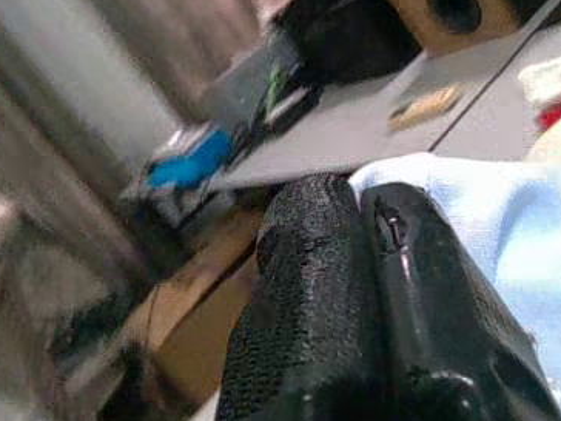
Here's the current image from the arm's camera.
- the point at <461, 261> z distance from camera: 0.071 m
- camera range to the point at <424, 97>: 0.965 m
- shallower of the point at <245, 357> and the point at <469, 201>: the point at <245, 357>
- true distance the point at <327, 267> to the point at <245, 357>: 0.013 m
